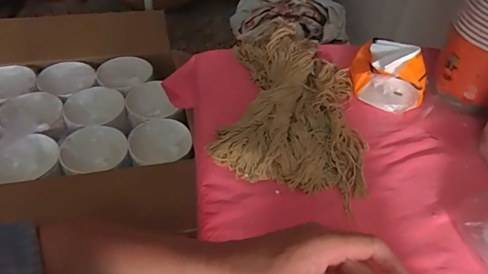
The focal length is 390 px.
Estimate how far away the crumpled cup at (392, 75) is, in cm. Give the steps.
Endpoints: (350, 75), (426, 75)
Physical size ≈ 13.7 cm
Size in pixels = 426 − 350 = 76 px
Distance = focal length × physical size ÷ size in pixels = 390 × 13.7 ÷ 76 = 70.3 cm
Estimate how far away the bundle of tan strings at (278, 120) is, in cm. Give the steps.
Endpoints: (208, 145), (367, 194)
Physical size ≈ 27.8 cm
Size in pixels = √((367 − 208)² + (194 − 145)²) = 166 px
Distance = focal length × physical size ÷ size in pixels = 390 × 27.8 ÷ 166 = 65.3 cm
